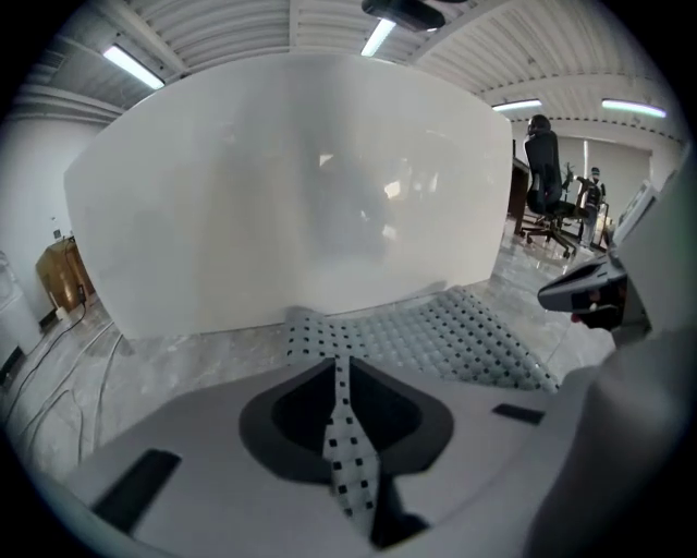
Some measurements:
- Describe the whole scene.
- A wide fisheye view shows a room with a ribbed pale ceiling, strip lights and a shiny grey floor. A large, blank white panel stands in the middle, with a grey-green cloth patterned with dark squares in front of it, partly held in the gripper. Cables run along the floor on the left, and a black office chair stands on the right.
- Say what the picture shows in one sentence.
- A gripper holds part of a patterned cloth in front of a big white panel in an office-like room.
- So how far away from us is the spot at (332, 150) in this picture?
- 25.2 centimetres
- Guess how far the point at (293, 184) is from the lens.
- 26.5 centimetres
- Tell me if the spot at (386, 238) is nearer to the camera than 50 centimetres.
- yes
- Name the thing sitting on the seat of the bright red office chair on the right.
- The office chair is black, not red.
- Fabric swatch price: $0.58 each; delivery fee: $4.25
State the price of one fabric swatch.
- $0.58
